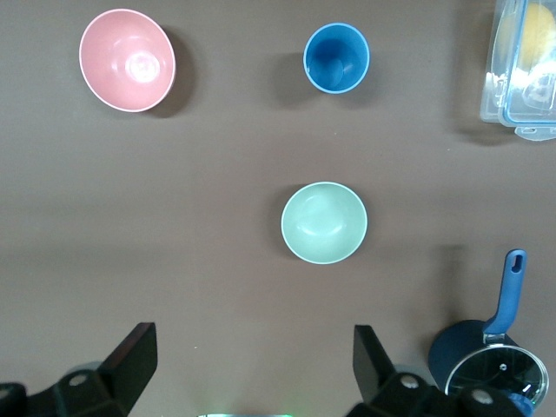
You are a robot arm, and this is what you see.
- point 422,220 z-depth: 22.8 in.
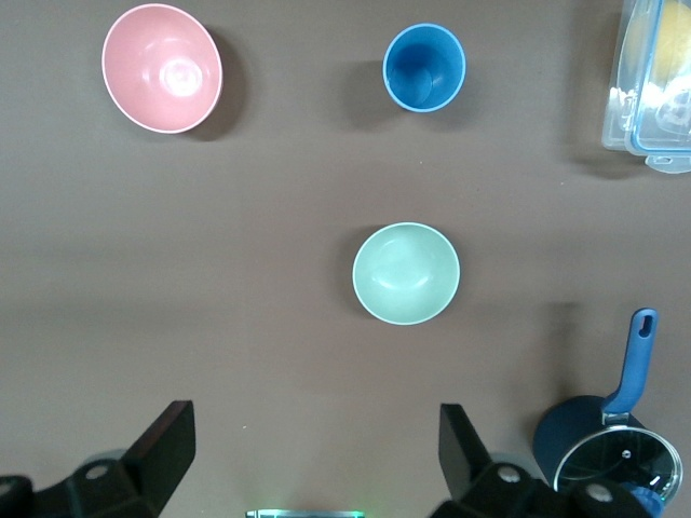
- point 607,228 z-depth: 22.1 in.
